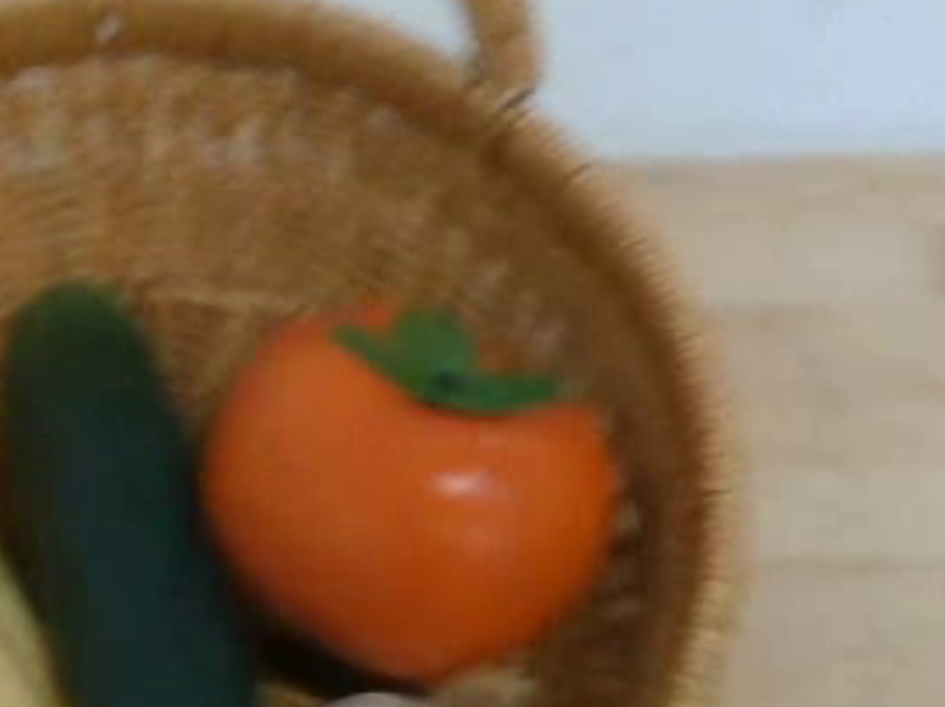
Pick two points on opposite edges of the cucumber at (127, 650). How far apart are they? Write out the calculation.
True span ≈ 3.9 cm
Edge pixels: (58, 671), (239, 617)
Span in pixels = sqrt((239 - 58)^2 + (671 - 617)^2) = 189 px
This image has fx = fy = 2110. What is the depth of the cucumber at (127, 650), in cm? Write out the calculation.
Depth = focal length * true span / span in pixels = 2110 * 3.9 / 189 = 43.5 cm
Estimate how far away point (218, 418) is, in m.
0.455
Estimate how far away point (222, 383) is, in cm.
52.4
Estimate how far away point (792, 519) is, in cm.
52.5
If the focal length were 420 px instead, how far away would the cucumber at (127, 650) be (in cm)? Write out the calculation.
Depth = focal length * true span / span in pixels = 420 * 3.9 / 189 = 8.7 cm
